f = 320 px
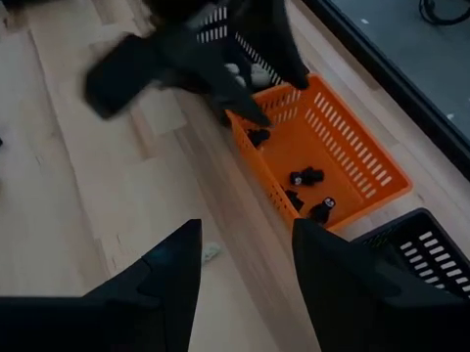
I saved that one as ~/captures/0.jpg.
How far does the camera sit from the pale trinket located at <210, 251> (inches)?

The camera is 11.8 inches from the pale trinket located at <210, 251>.

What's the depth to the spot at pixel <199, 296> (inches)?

I'd say 11.1 inches.

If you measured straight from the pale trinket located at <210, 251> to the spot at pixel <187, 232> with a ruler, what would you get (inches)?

About 8.5 inches, straight-line.

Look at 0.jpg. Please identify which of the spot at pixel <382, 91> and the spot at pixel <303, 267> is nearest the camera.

The spot at pixel <303, 267>.

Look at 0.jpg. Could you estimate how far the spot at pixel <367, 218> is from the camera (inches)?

About 13.2 inches.

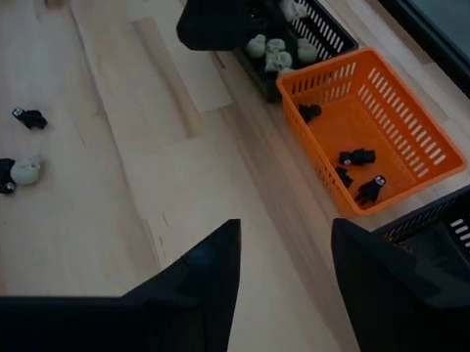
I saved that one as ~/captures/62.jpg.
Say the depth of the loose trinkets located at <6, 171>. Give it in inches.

The camera is 12.8 inches from the loose trinkets located at <6, 171>.

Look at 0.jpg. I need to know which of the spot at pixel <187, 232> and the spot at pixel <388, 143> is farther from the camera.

The spot at pixel <388, 143> lies farther out.

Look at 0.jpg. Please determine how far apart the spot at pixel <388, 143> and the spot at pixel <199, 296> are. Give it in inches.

Close to 10.9 inches.

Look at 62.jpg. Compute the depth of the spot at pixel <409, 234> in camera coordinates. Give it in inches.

10.9 inches or so.

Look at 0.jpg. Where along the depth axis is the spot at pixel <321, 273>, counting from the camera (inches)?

Close to 3.3 inches.

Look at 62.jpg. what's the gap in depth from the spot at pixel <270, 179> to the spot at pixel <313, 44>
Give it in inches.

Close to 2.4 inches.

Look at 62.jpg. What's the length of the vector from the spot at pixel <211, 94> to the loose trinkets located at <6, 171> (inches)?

8.8 inches or so.

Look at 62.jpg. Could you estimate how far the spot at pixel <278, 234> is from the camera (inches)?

Depth: 11.7 inches.

